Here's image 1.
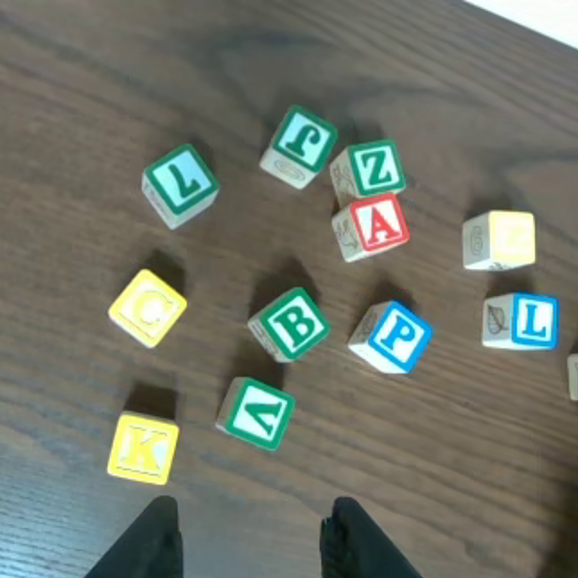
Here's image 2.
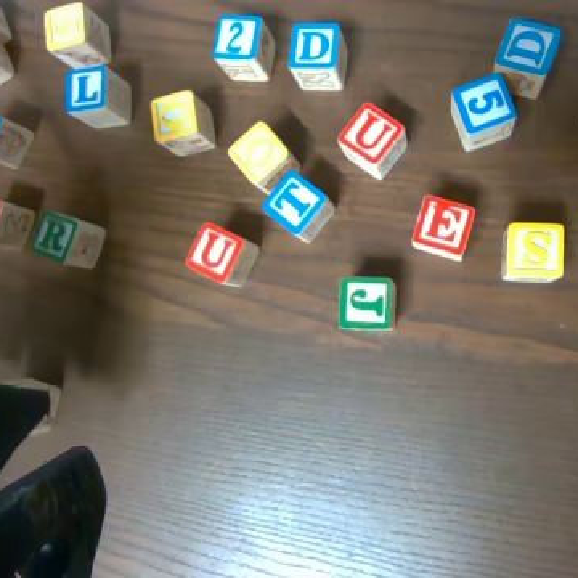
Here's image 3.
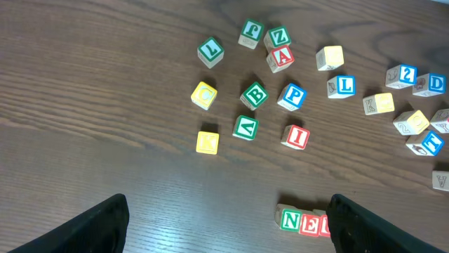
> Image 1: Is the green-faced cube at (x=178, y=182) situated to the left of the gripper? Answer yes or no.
yes
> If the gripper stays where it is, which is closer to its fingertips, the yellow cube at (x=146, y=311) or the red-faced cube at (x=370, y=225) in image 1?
the yellow cube
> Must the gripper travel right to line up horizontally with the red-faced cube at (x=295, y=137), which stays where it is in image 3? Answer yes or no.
yes
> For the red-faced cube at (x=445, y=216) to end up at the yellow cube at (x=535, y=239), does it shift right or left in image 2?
right
